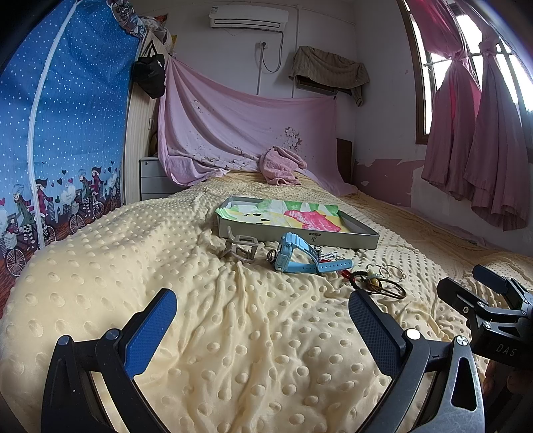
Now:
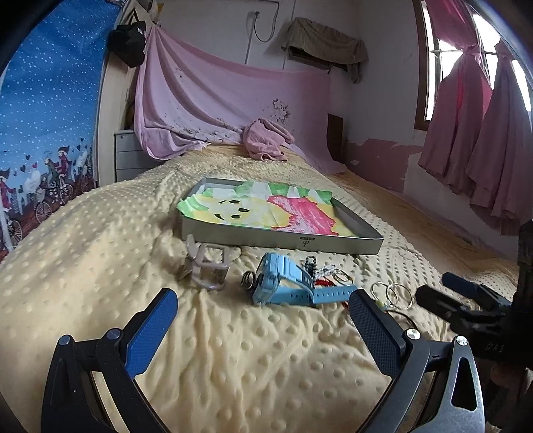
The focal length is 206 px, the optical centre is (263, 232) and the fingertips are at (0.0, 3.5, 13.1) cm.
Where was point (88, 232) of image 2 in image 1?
[144, 227]
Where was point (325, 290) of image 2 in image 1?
[328, 264]
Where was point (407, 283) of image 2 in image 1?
[400, 266]
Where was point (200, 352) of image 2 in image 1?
[239, 293]
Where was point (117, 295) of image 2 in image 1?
[175, 263]
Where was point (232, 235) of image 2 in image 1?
[258, 231]
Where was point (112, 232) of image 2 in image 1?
[164, 228]
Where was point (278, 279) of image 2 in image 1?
[292, 247]
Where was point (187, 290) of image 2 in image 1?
[227, 263]
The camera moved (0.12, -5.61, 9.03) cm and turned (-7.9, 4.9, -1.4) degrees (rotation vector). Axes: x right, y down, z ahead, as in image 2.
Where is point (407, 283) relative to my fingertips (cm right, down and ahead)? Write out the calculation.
Same point in image 1: (400, 266)
Lens distortion: too large to triangulate
Estimated depth ≈ 25.6 cm
Right of the camera ≈ 22.6 cm
Down from the camera ≈ 8.0 cm
Offset = (right, down, depth) - fingertips = (22.6, 8.0, 25.6) - (0.0, 3.5, 13.1) = (22.6, 4.5, 12.5) cm
Would closing now pinch that exact spot? no
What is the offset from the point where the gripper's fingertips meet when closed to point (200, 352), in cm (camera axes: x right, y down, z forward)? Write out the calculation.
Same point in image 1: (239, 293)
Lens distortion: too large to triangulate
Estimated depth ≈ 13.4 cm
Right of the camera ≈ -4.8 cm
Down from the camera ≈ 9.3 cm
Offset = (right, down, depth) - fingertips = (-4.8, 9.3, 13.4) - (0.0, 3.5, 13.1) = (-4.8, 5.8, 0.3) cm
Would closing now pinch that exact spot? no
